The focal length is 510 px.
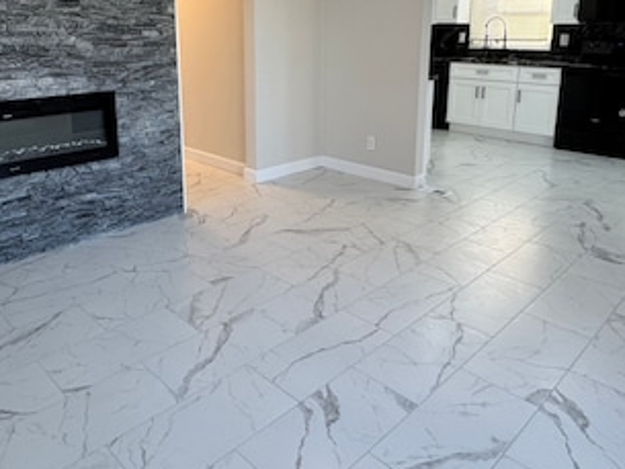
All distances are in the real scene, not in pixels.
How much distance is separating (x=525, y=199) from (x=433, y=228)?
1.10 metres

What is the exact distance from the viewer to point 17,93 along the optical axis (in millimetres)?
2744

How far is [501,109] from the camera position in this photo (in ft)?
20.2

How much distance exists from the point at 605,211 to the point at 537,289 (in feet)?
5.15

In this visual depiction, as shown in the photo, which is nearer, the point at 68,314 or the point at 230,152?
the point at 68,314

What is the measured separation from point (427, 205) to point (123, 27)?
102 inches

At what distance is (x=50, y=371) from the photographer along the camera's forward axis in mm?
2182

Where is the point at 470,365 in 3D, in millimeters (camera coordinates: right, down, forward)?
(636, 502, 2334)

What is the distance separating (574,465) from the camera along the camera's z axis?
190 cm

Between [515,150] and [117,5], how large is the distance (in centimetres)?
455

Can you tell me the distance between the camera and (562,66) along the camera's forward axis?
18.2 ft

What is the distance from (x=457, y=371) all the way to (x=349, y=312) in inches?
22.8

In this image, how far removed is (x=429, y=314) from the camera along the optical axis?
2.68 m

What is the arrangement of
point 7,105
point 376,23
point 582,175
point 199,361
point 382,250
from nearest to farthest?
point 199,361 < point 7,105 < point 382,250 < point 376,23 < point 582,175

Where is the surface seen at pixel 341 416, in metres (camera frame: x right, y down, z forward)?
(0.09, 0.62, 2.04)

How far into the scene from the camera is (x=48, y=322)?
2498mm

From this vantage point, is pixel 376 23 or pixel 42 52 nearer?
pixel 42 52

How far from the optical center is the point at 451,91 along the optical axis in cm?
650

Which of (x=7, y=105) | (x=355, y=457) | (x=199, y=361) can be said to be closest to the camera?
(x=355, y=457)

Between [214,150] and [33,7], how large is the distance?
2.48 metres

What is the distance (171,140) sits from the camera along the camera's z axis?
3.61 meters

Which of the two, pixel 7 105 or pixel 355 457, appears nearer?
pixel 355 457

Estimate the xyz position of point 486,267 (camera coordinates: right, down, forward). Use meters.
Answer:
(0.99, 0.14, 3.17)
